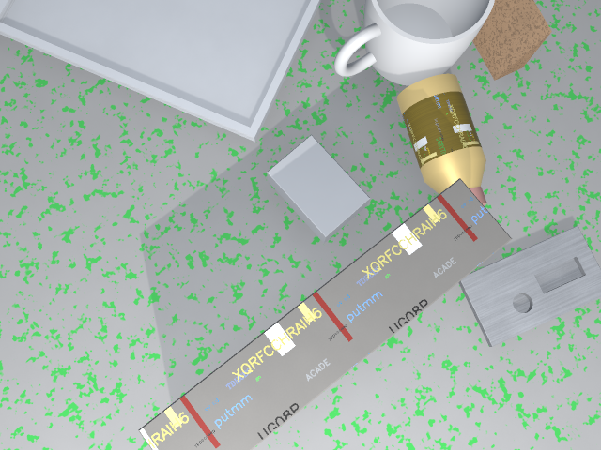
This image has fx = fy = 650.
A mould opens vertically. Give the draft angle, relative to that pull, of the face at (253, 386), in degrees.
90
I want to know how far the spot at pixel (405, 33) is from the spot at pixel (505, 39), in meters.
0.12
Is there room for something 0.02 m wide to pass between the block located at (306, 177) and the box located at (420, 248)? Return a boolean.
True
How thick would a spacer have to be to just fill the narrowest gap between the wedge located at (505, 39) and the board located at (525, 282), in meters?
0.14
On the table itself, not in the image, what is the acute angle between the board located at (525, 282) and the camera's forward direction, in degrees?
64
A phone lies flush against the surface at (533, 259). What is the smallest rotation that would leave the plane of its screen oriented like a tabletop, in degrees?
0
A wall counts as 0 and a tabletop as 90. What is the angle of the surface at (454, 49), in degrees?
2
